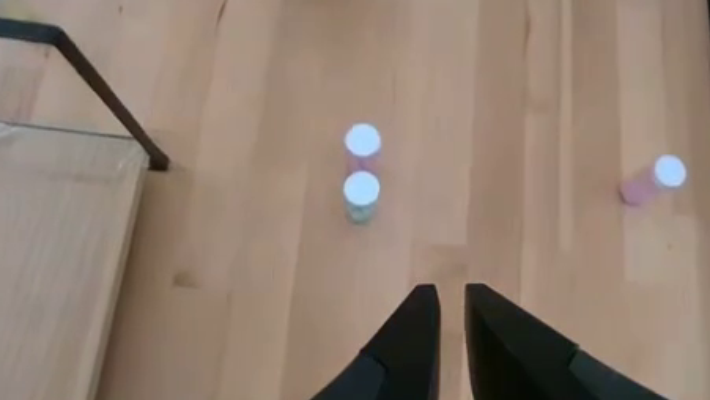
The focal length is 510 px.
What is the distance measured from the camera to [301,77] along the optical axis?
1.550ft

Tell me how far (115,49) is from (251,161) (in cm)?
16.2

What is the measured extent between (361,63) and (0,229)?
311 mm

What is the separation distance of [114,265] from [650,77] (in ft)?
1.636

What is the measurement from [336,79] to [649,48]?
31.2 centimetres

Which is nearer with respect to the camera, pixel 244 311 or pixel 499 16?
pixel 244 311

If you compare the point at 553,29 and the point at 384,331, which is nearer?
the point at 384,331

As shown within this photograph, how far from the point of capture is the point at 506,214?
1.436ft

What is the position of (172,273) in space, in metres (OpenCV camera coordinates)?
(-0.145, 0.059, 0.420)

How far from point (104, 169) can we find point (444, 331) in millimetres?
289

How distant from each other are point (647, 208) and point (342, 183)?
0.904 ft

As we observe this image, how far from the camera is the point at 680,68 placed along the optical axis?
1.581 ft

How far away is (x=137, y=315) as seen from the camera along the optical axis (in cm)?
41.0

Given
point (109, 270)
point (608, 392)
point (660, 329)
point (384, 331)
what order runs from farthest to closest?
point (660, 329) → point (109, 270) → point (384, 331) → point (608, 392)

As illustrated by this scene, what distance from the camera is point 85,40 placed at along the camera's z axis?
480 millimetres

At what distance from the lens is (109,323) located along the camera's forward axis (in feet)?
1.222

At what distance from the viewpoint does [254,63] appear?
1.561ft

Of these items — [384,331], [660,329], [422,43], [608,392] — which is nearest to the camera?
[608,392]

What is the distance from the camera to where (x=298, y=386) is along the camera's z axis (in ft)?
1.297

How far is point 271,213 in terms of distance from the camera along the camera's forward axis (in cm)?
43.6

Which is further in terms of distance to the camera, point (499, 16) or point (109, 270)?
point (499, 16)

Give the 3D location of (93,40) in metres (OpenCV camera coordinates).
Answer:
(-0.231, -0.141, 0.479)

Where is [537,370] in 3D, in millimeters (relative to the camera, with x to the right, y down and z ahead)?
(25, 23, 66)
